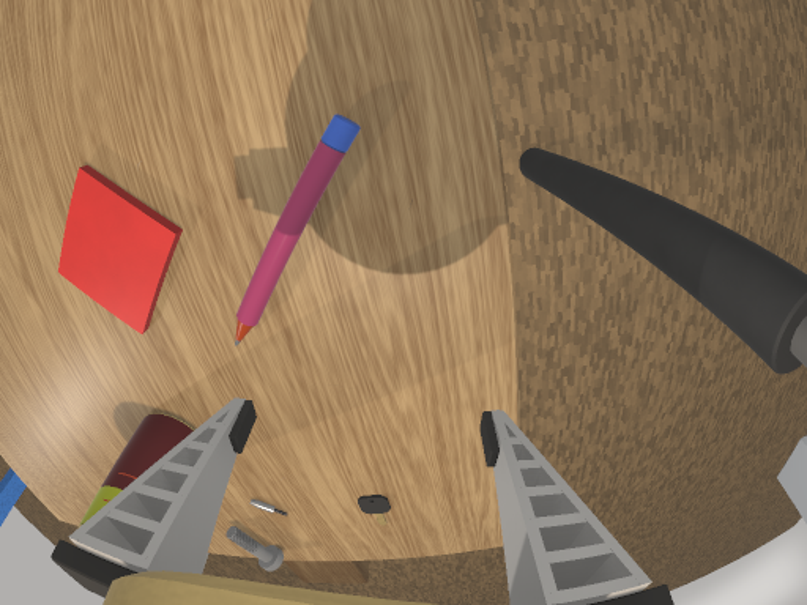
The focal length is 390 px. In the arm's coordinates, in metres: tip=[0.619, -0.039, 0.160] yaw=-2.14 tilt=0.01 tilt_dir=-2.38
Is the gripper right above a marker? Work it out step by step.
Marker: pixel (295, 219)
Spot straight below the gripper: (383, 266)
Error right in the picture ≈ -0.043 m
Error up in the picture ≈ 0.030 m
Picture right, in the arm's axes = (cos(yaw), sin(yaw)) = (cos(-2.14), sin(-2.14)) = (-0.539, -0.842)
Picture up, in the arm's axes = (-sin(yaw), cos(yaw)) = (0.842, -0.539)
Move = error right * picture right + error up * picture up = -0.043 * (-0.539, -0.842) + 0.030 * (0.842, -0.539) = (0.048, 0.020) m
Goal = tip + move = (0.619, -0.039) + (0.048, 0.020) = (0.667, -0.019) m
Distance to move = sqrt(0.048^2 + 0.020^2) = 0.052 m
Lined up (within 0.02 m)? 0.052 >= 0.02, so no
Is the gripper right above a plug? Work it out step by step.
Plug: pixel (267, 508)
Spot straight below the gripper: (383, 266)
Error right in the picture ≈ -0.108 m
Error up in the picture ≈ -0.238 m
Picture right, in the arm's axes = (cos(yaw), sin(yaw)) = (cos(-2.14), sin(-2.14)) = (-0.539, -0.842)
Picture up, in the arm's axes = (-sin(yaw), cos(yaw)) = (0.842, -0.539)
Move = error right * picture right + error up * picture up = -0.108 * (-0.539, -0.842) + (-0.238) * (0.842, -0.539) = (-0.142, 0.219) m
Goal = tip + move = (0.619, -0.039) + (-0.142, 0.219) = (0.477, 0.180) m
Distance to move = sqrt((-0.142)^2 + 0.219^2) = 0.261 m
Lined up (within 0.02 m)? 0.261 >= 0.02, so no
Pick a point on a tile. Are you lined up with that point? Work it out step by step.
Tile: pixel (115, 248)
Spot straight below the gripper: (383, 266)
Error right in the picture ≈ -0.166 m
Error up in the picture ≈ 0.015 m
Picture right, in the arm's axes = (cos(yaw), sin(yaw)) = (cos(-2.14), sin(-2.14)) = (-0.539, -0.842)
Picture up, in the arm's axes = (-sin(yaw), cos(yaw)) = (0.842, -0.539)
Move = error right * picture right + error up * picture up = -0.166 * (-0.539, -0.842) + 0.015 * (0.842, -0.539) = (0.102, 0.132) m
Goal = tip + move = (0.619, -0.039) + (0.102, 0.132) = (0.721, 0.093) m
Distance to move = sqrt(0.102^2 + 0.132^2) = 0.167 m
Lined up (within 0.02 m)? 0.167 >= 0.02, so no
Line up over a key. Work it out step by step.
Key: pixel (375, 506)
Spot straight below the gripper: (383, 266)
Error right in the picture ≈ -0.007 m
Error up in the picture ≈ -0.222 m
Picture right, in the arm's axes = (cos(yaw), sin(yaw)) = (cos(-2.14), sin(-2.14)) = (-0.539, -0.842)
Picture up, in the arm's axes = (-sin(yaw), cos(yaw)) = (0.842, -0.539)
Move = error right * picture right + error up * picture up = -0.007 * (-0.539, -0.842) + (-0.222) * (0.842, -0.539) = (-0.183, 0.126) m
Goal = tip + move = (0.619, -0.039) + (-0.183, 0.126) = (0.436, 0.087) m
Distance to move = sqrt((-0.183)^2 + 0.126^2) = 0.222 m
Lined up already (within 0.02 m)? 0.222 >= 0.02, so no
